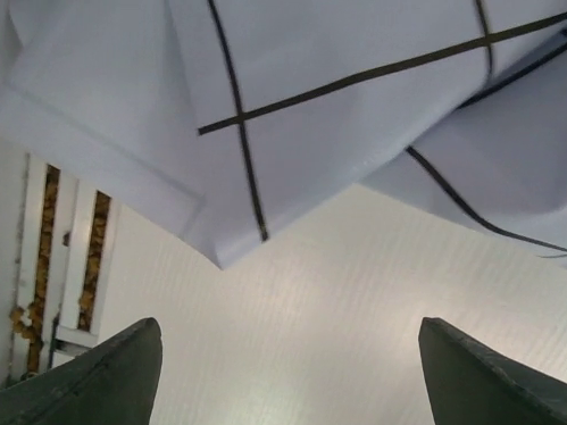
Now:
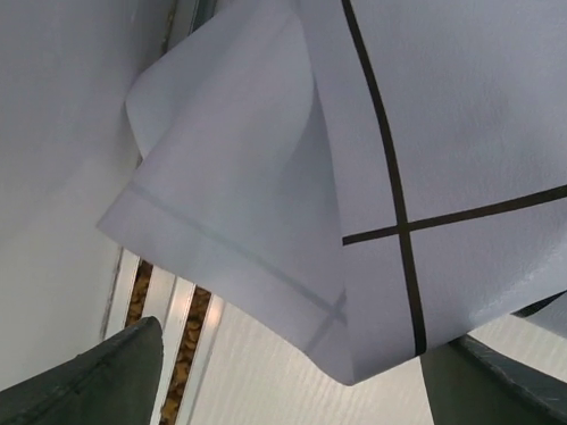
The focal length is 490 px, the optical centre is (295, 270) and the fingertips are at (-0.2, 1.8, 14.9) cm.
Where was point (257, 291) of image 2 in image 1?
[137, 185]
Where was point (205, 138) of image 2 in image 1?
[72, 35]
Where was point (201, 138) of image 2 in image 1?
[69, 36]
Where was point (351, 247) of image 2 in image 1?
[204, 137]
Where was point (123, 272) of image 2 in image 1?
[32, 179]
